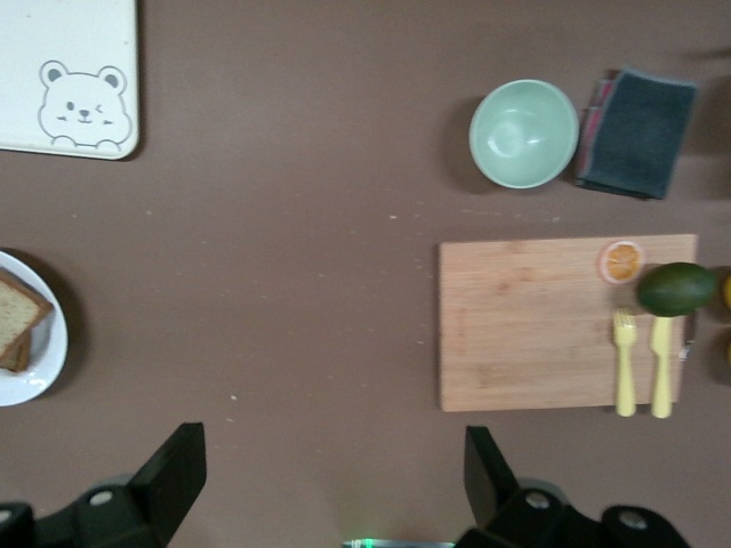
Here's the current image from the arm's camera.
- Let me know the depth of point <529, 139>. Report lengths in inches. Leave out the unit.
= 21.1
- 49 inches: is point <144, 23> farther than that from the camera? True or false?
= False.
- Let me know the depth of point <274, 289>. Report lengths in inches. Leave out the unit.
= 23.4
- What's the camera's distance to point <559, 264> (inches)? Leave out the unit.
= 22.3
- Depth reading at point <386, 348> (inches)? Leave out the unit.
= 24.0
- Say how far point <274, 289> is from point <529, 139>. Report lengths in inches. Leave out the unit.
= 14.8
